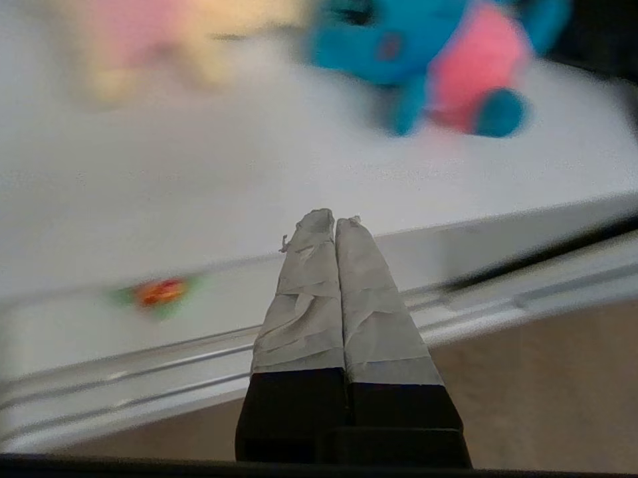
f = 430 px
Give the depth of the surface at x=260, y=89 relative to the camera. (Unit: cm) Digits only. 32.4
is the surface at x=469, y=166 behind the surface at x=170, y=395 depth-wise no
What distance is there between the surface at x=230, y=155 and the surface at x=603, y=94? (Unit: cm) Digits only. 37.3
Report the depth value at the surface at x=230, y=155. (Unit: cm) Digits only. 29.9
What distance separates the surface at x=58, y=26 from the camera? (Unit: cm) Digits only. 28.9
